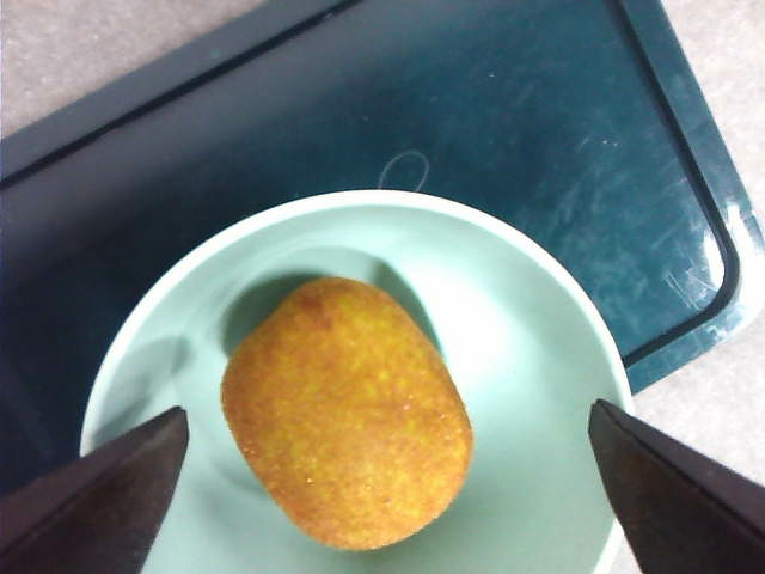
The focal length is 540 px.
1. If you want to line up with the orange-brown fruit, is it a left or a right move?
left
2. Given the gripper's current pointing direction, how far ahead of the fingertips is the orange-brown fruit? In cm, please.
1 cm
